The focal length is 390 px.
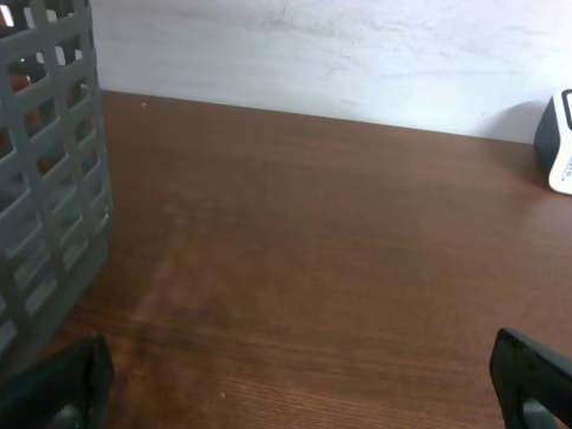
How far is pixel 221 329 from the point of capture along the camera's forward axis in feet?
0.898

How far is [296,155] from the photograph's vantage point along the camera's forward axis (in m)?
0.484

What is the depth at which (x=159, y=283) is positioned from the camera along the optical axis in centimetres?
30.7

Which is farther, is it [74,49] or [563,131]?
[563,131]

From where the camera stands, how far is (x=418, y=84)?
1.759 ft

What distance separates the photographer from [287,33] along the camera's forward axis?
21.06 inches

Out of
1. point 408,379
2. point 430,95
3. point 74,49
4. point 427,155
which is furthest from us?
point 430,95

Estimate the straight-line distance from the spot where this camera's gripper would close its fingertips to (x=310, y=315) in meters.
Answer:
0.195

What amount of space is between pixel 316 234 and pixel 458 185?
0.200m

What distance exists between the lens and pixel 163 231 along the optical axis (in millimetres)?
357

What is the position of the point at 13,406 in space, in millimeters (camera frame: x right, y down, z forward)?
(-48, 34, 69)

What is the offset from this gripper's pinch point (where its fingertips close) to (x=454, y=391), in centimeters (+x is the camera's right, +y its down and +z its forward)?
(10.4, 7.9, 14.5)

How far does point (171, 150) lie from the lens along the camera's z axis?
18.95 inches

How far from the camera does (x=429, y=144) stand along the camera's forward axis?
52.6 cm

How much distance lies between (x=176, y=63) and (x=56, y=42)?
423 millimetres

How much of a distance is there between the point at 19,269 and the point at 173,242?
147 millimetres

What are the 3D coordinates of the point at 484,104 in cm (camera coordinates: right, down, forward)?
(28.0, -15.6, 53.1)

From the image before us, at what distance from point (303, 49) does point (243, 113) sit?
0.125 m

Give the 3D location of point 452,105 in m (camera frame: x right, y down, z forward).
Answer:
(0.238, -0.156, 0.542)

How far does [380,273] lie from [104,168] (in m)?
0.228

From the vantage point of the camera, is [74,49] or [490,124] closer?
[74,49]

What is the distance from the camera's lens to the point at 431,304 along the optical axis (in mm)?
298

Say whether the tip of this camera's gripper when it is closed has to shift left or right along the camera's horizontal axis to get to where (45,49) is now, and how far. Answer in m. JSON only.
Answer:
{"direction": "left", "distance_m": 0.120}

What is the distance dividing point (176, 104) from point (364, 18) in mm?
299

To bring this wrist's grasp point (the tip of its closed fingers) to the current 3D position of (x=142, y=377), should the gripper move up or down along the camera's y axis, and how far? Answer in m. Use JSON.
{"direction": "down", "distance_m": 0.067}

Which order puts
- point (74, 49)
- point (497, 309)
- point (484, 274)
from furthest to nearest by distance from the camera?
point (484, 274) > point (497, 309) > point (74, 49)
